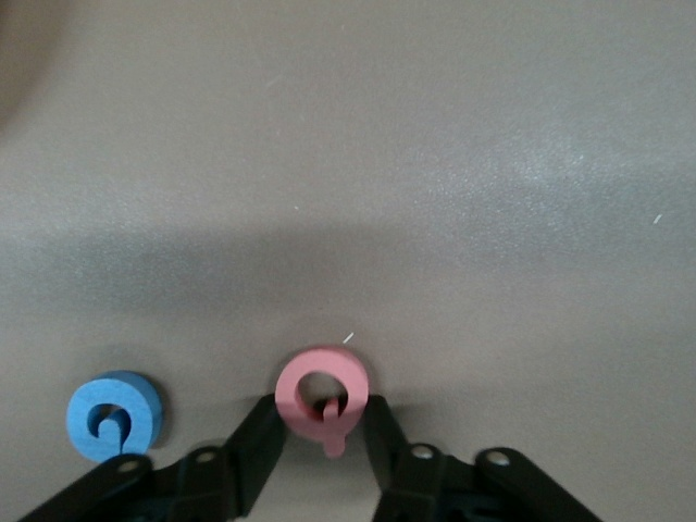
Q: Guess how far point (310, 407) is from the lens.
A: I'd say 15.3cm.
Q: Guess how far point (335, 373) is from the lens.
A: I'd say 14.6cm.
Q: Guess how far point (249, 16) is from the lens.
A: I'd say 14.4cm.
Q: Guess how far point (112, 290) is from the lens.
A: I'd say 15.3cm.
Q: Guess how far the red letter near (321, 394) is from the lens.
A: I'd say 15.3cm.
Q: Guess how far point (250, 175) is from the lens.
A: I'd say 14.8cm.
